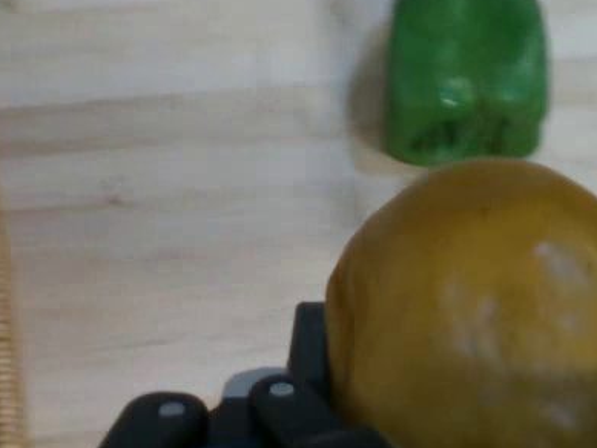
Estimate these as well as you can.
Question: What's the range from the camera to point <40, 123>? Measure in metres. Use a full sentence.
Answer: The scene depth at point <40, 123> is 0.412 m.

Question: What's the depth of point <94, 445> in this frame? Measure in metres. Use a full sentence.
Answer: As far as I can tell, point <94, 445> is 0.369 m from the camera.

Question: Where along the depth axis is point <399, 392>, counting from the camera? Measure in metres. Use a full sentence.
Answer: In camera coordinates, point <399, 392> has a depth of 0.142 m.

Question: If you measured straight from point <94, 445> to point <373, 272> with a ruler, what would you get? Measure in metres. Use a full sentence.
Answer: distance from point <94, 445> to point <373, 272> is roughly 0.249 m

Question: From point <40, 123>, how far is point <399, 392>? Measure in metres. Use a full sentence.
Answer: From point <40, 123> to point <399, 392> it is 0.308 m.

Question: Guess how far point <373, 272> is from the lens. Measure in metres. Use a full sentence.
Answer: The distance from the camera to point <373, 272> is 0.151 m.

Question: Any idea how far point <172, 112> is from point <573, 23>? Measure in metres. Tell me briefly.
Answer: Straight-line distance, point <172, 112> to point <573, 23>: 0.197 m.

